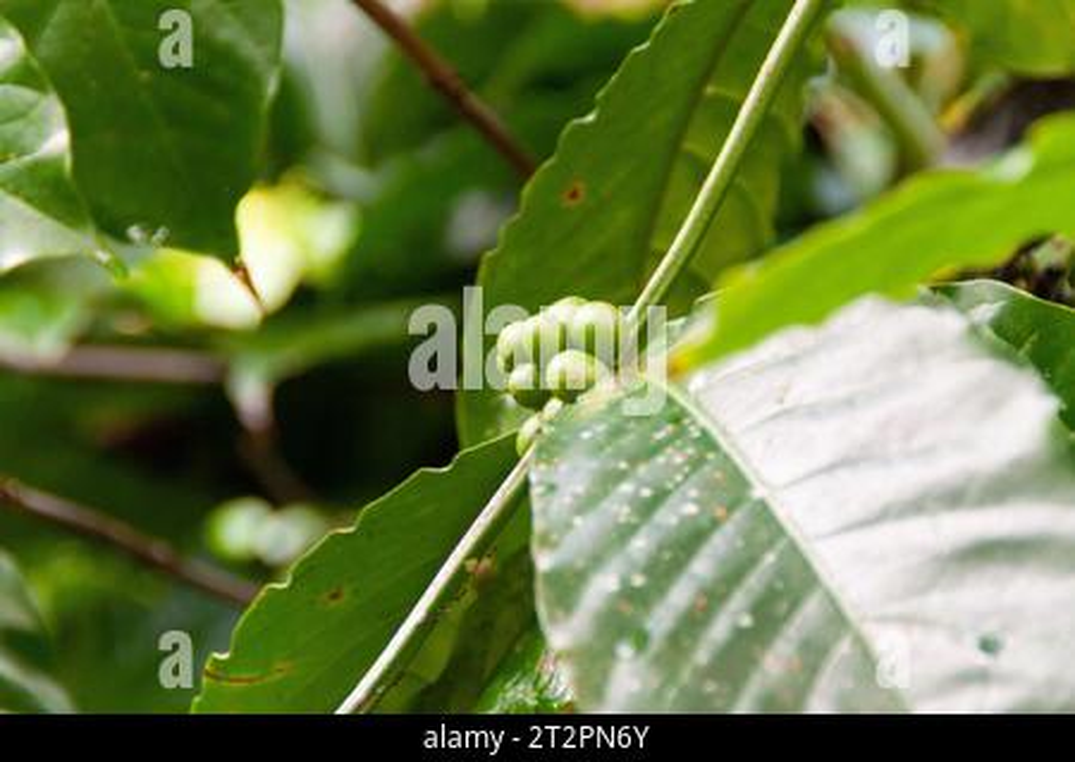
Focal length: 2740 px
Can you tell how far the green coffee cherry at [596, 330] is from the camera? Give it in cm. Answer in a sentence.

The camera sees the green coffee cherry at [596, 330] at a depth of 46.0cm.

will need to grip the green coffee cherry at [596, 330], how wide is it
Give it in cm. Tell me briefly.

For the green coffee cherry at [596, 330], the width is 0.9cm.

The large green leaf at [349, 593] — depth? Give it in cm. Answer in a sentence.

The estimated depth of the large green leaf at [349, 593] from the camera is 47.5cm.

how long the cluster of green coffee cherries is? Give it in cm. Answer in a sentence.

The span of the cluster of green coffee cherries along its longest direction is 2.9cm.

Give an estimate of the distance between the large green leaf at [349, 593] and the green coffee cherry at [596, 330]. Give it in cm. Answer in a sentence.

The vector from the large green leaf at [349, 593] to the green coffee cherry at [596, 330] has a length of 6.4cm.

